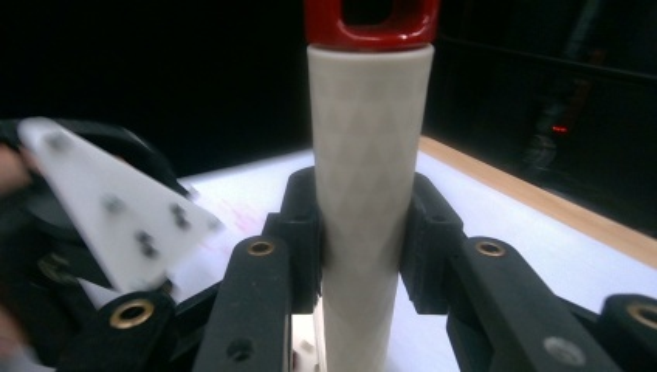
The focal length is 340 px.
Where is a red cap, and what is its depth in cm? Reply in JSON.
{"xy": [392, 39], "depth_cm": 6.1}
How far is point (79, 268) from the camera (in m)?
0.144
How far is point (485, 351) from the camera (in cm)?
6.4
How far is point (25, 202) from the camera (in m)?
0.142
